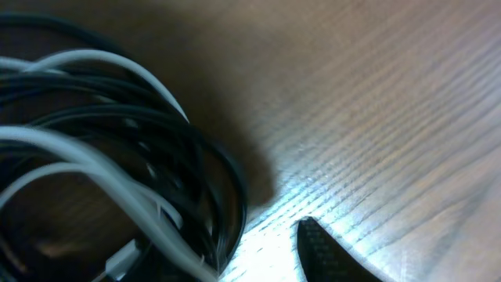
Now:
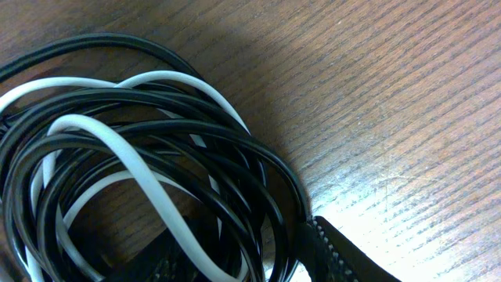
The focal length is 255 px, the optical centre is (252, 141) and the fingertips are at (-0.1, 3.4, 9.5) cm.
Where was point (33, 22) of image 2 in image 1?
out of view
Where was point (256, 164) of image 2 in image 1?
[192, 146]
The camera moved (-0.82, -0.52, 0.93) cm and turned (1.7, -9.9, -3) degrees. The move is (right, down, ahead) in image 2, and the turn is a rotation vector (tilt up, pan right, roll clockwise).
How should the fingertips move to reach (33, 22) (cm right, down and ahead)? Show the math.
Same point in image 1: out of view, so can't triangulate
Depth by eye ≈ 8.9 cm
Right of the camera = (x - centre x) * depth / focal length = (33 - 252) * 8.9 / 255 = -7.6 cm
Down from the camera = (y - centre y) * depth / focal length = (22 - 141) * 8.9 / 255 = -4.2 cm
Offset = (right, down, depth) - fingertips = (-7.6, -4.2, 8.9) - (-0.1, 3.4, 9.5) = (-7.5, -7.6, -0.6) cm
Between the fingers? no
